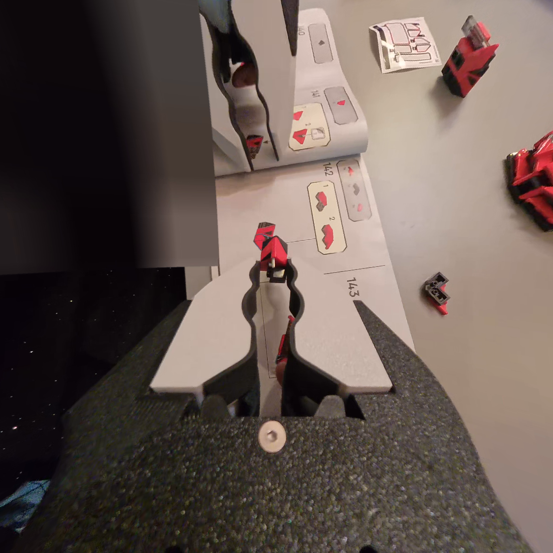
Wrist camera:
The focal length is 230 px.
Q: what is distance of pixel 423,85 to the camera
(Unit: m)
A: 0.203 metres
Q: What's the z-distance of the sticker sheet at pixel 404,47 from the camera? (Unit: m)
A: 0.213 metres
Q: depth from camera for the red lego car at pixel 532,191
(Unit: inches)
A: 6.1 inches
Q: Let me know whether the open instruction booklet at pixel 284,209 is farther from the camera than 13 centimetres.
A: yep
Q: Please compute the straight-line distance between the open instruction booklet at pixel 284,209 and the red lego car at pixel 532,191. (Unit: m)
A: 0.168 metres
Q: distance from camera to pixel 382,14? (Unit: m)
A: 0.231 metres
